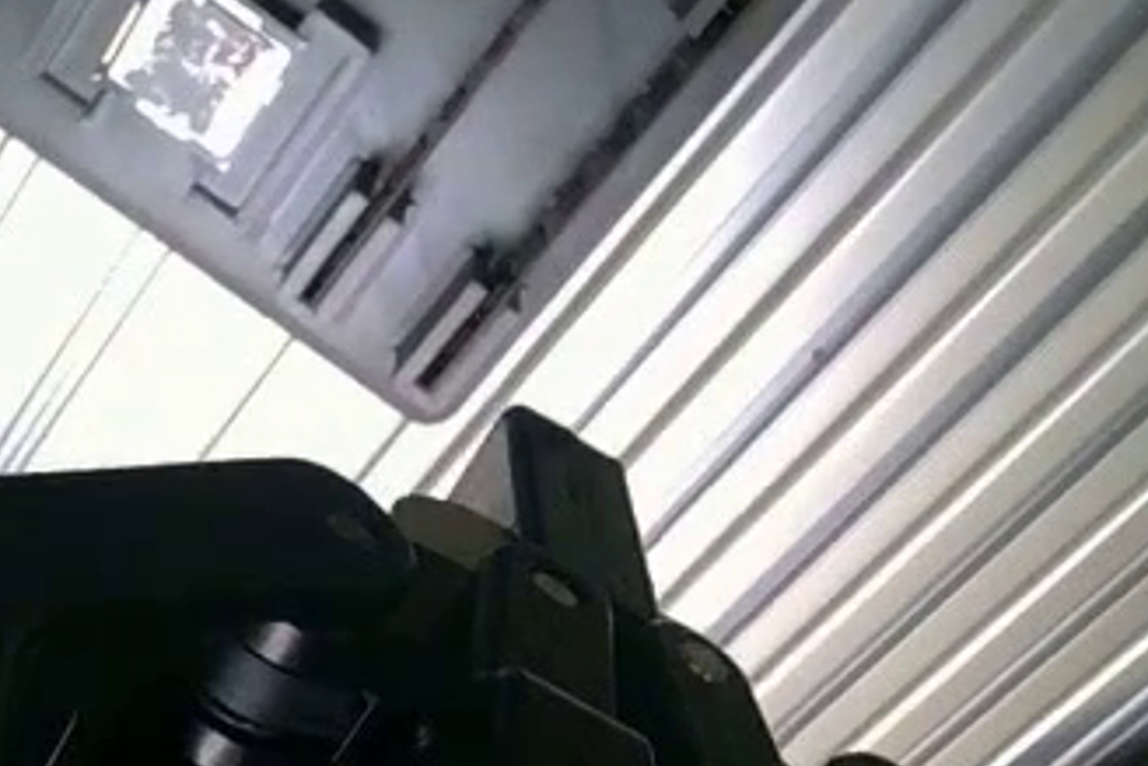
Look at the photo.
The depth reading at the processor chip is 12.6 inches.
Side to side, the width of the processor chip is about 1.4 inches.
